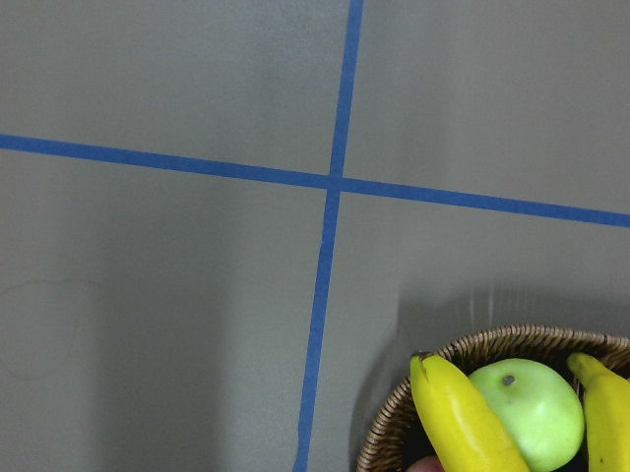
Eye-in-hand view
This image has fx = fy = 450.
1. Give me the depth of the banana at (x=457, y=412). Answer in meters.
Somewhere near 0.254m.
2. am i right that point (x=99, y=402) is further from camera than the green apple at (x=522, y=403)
yes
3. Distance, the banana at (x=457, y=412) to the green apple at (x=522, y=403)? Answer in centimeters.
Looks like 5.2cm.
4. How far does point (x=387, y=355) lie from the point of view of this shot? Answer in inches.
Point (x=387, y=355) sits about 13.2in away.
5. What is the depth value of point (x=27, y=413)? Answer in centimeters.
About 31.6cm.
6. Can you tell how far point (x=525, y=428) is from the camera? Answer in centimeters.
About 27.1cm from the camera.
